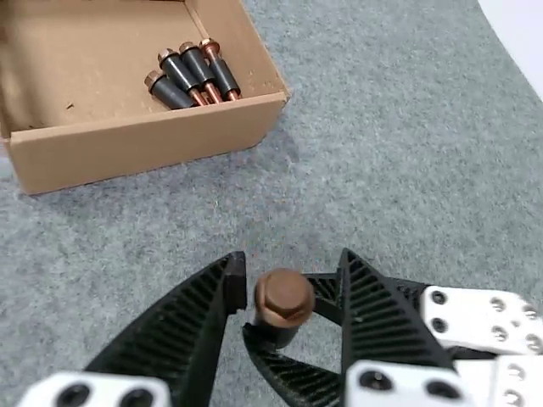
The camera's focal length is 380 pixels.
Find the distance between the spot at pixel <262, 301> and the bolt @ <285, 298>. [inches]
0.3in
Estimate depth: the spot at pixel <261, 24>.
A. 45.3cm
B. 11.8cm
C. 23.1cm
A.
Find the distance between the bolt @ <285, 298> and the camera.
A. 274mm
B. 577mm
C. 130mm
C.
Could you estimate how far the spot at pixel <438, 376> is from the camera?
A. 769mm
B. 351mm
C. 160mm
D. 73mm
D.
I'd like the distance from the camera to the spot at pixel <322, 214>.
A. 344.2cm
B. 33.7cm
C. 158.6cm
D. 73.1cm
B.
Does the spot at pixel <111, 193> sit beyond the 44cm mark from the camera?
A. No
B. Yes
A.
